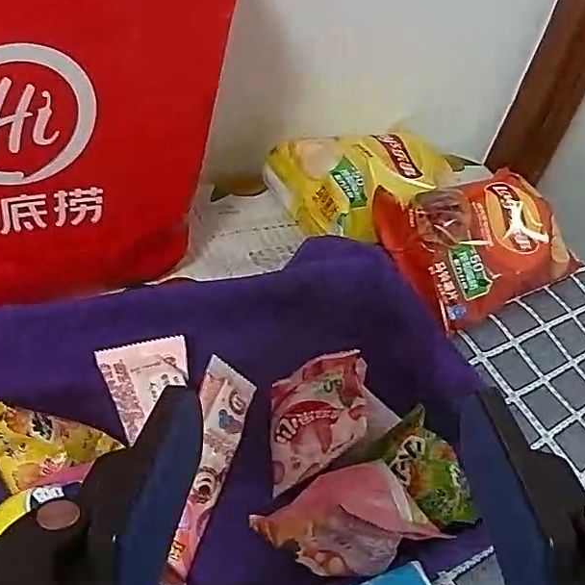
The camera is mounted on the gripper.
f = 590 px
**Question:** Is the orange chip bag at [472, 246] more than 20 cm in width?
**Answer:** Nope.

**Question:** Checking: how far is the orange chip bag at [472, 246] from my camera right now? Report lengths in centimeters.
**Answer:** ~45 cm.

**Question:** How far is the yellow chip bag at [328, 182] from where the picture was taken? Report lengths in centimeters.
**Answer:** ~46 cm.

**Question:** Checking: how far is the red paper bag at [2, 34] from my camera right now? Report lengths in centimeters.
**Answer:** ~22 cm.

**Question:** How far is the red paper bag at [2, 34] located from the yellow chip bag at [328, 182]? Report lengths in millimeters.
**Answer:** ~285 mm.

